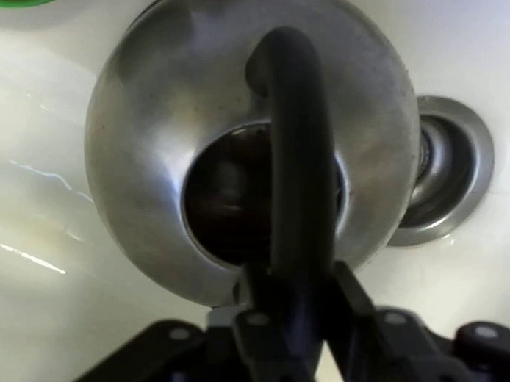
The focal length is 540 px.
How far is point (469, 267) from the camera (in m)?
0.397
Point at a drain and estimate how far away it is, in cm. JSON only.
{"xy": [456, 149], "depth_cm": 37.6}
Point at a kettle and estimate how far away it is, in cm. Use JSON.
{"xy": [185, 131], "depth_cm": 20.1}
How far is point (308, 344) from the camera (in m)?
0.147
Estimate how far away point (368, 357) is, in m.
0.127
